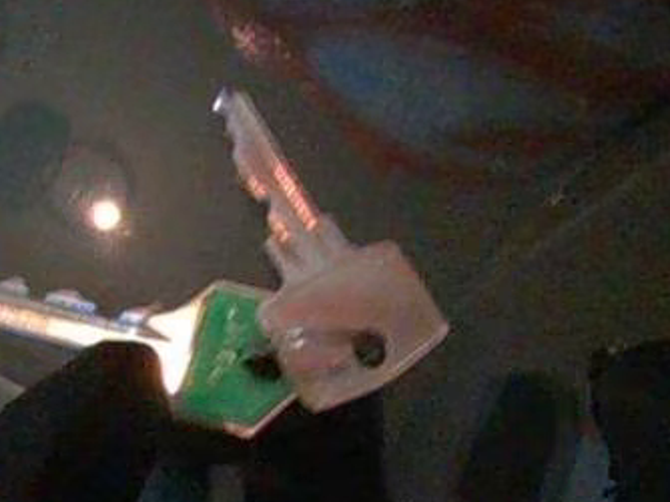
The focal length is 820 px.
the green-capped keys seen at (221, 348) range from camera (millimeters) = 114
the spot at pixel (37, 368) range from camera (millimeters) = 116
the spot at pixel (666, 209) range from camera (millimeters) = 125
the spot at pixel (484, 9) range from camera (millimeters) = 132
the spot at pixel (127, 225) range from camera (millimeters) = 122
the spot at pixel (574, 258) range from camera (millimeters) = 123
